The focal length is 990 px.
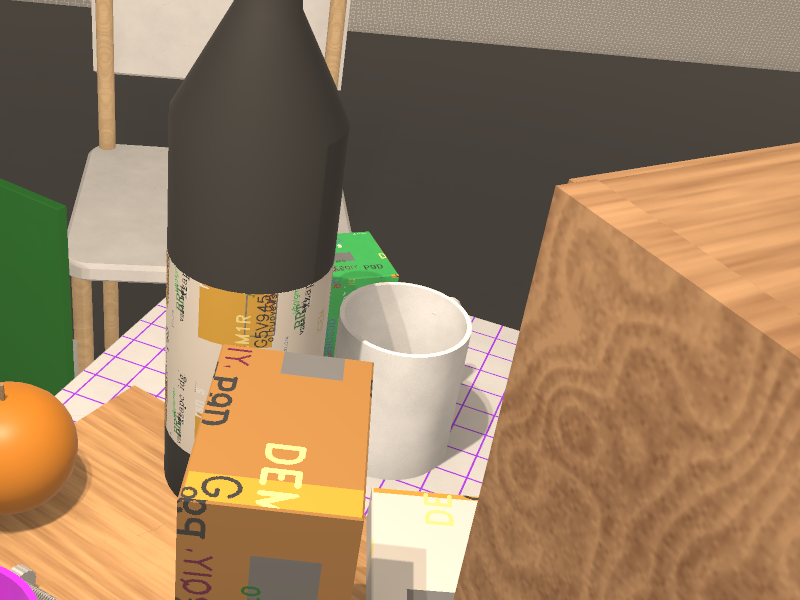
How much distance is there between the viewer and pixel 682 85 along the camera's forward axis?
394.3cm

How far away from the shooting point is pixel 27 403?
530 mm

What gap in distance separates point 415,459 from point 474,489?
0.043m

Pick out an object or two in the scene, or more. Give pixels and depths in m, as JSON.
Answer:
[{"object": "mug", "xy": [402, 379], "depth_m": 0.575}]

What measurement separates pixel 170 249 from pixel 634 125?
319.1 centimetres

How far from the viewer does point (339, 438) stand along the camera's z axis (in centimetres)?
37.9

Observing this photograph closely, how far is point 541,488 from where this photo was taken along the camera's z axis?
14.22 inches

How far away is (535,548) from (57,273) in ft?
3.307

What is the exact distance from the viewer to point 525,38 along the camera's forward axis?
159.86 inches

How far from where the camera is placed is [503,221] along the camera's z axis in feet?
8.946

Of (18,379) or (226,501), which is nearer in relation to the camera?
(226,501)

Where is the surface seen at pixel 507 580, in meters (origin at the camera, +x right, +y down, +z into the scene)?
(0.043, 0.111, 0.392)

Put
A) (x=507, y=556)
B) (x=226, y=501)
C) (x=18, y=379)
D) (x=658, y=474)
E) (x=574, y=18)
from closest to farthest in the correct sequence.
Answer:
(x=658, y=474), (x=226, y=501), (x=507, y=556), (x=18, y=379), (x=574, y=18)

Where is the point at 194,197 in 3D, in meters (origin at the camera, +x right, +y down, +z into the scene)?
(-0.097, -0.049, 0.468)

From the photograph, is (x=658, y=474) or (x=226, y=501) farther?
(x=226, y=501)

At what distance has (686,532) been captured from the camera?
302 mm

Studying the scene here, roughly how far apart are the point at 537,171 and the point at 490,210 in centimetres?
35.0

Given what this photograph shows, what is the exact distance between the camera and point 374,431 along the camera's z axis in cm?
59.9
